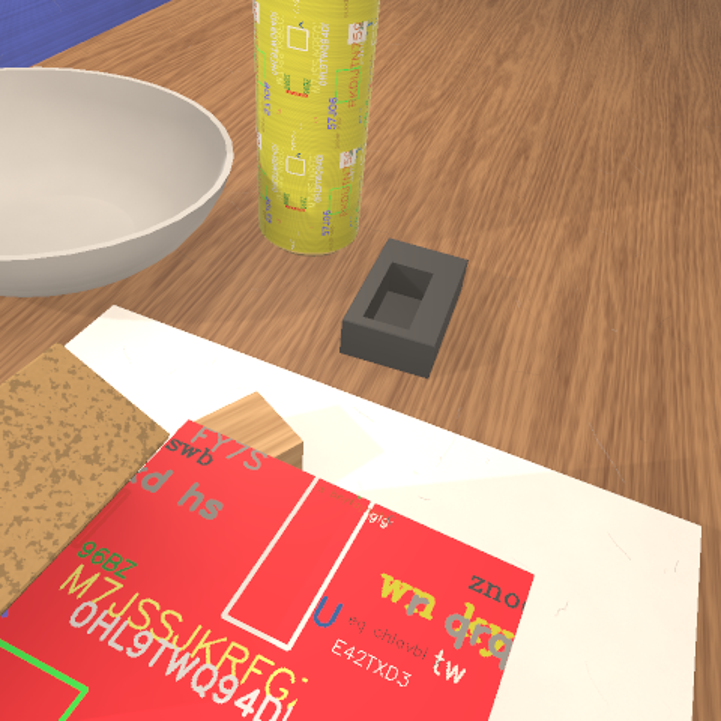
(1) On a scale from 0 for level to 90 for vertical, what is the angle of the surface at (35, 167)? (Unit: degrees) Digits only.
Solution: 35
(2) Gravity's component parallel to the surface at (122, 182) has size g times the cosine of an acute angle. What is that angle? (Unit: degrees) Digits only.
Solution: 57
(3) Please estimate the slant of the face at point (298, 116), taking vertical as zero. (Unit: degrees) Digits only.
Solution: 0
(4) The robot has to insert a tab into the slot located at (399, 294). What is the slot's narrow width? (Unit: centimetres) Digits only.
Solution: 2
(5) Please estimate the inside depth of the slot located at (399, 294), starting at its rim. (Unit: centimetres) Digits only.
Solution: 2
